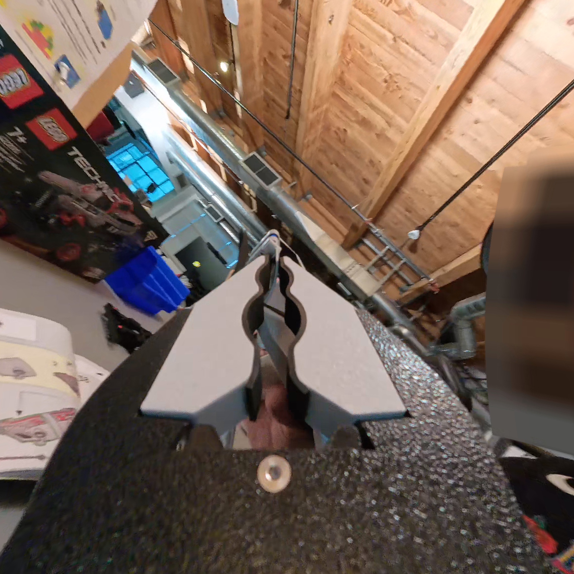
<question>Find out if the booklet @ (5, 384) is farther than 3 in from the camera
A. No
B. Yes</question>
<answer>B</answer>
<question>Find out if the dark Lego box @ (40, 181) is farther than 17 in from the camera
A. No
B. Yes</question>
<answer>A</answer>
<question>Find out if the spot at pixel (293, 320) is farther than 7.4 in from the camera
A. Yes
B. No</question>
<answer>B</answer>
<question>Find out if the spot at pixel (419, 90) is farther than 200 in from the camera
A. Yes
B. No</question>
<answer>B</answer>
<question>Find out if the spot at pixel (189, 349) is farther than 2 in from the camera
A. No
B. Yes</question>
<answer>B</answer>
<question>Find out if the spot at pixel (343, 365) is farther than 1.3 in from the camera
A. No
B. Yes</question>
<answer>B</answer>
